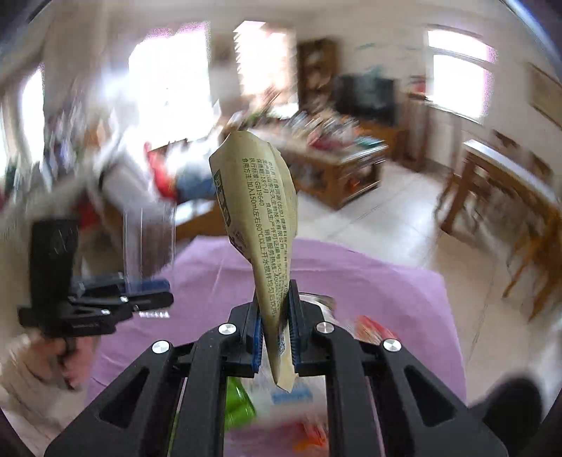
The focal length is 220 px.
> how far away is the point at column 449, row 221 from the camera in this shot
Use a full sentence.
From where the picture was taken, the point at column 449, row 221 is about 1.43 metres away.
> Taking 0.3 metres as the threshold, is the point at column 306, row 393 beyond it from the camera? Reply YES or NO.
NO
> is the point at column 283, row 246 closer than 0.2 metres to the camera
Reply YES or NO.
YES
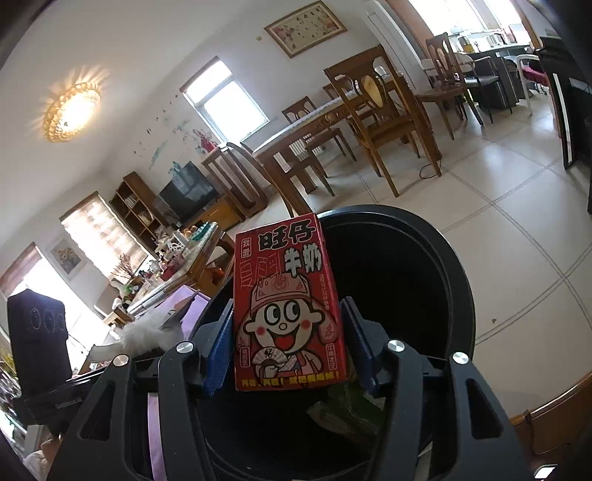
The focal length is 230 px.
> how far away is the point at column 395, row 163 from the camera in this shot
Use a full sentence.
From where the picture was taken, the point at column 395, row 163 is about 1.88 metres away.
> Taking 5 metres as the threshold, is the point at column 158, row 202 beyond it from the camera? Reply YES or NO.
NO
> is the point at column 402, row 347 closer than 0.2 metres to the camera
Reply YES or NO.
YES
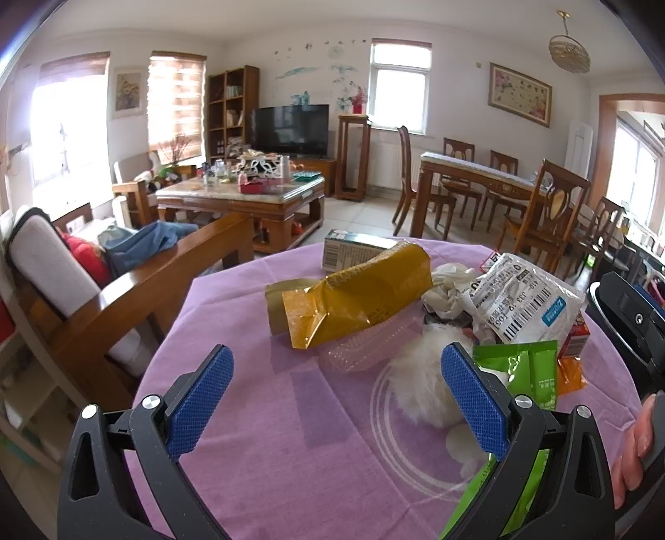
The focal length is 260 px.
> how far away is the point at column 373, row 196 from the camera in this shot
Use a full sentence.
From where the picture was taken, the point at column 373, row 196 is about 3.34 metres away.
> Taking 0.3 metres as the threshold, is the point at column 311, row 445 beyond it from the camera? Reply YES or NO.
NO
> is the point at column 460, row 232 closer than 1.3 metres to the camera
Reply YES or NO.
NO
